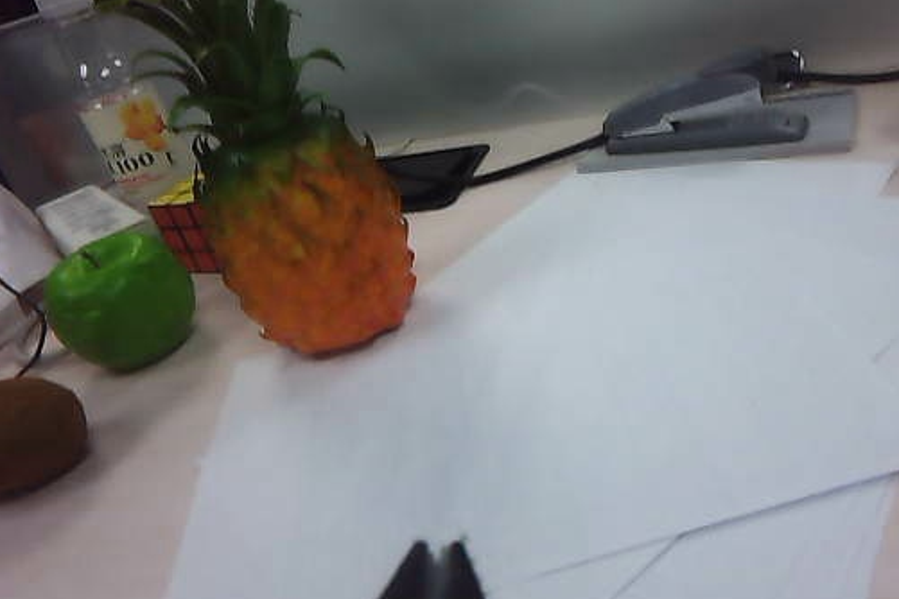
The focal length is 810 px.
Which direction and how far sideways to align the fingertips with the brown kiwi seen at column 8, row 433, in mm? 234 mm left.
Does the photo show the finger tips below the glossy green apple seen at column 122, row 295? Yes.
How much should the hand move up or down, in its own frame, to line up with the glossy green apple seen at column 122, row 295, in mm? 187 mm down.
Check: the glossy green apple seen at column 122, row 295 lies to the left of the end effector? Yes.
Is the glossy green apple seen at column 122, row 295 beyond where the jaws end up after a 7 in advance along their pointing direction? Yes.
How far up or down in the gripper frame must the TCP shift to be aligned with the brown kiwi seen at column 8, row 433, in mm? 200 mm down.
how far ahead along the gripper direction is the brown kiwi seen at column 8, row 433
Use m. Roughly 0.214 m.
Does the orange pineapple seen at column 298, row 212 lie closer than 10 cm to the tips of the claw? No.
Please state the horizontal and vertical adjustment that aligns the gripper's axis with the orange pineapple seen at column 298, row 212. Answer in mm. 102 mm left / 117 mm down.
